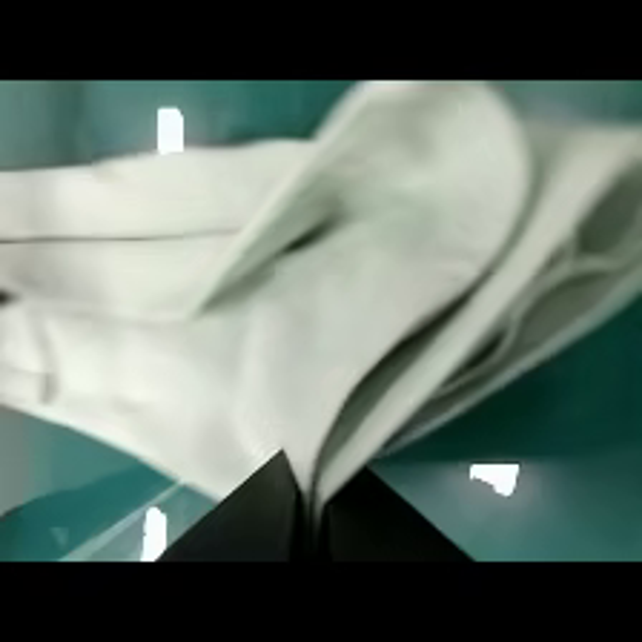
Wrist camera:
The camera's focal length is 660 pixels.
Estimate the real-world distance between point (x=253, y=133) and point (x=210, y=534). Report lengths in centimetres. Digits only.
18.0

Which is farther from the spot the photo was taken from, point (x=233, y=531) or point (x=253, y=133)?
point (x=253, y=133)

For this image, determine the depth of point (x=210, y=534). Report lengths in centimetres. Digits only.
11.4

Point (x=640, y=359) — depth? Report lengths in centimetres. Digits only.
21.6

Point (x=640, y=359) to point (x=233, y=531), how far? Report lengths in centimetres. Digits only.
16.5

